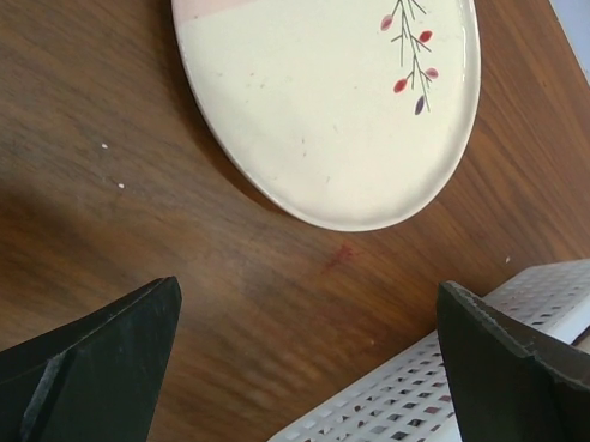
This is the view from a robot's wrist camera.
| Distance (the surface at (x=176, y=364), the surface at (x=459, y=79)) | 0.24 meters |
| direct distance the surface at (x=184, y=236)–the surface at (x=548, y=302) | 0.21 meters |
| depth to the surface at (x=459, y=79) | 0.30 meters |
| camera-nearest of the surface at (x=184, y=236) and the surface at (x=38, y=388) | the surface at (x=38, y=388) |
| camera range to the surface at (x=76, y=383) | 0.09 meters |
